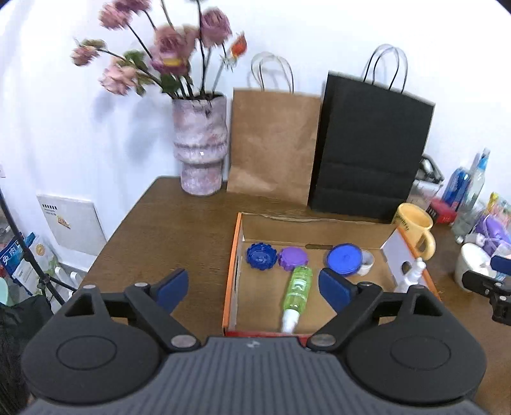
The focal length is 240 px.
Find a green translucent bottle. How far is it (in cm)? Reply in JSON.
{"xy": [295, 300], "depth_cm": 32.3}
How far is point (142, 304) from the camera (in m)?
0.078
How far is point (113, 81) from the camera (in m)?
0.327
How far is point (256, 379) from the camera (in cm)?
4.5
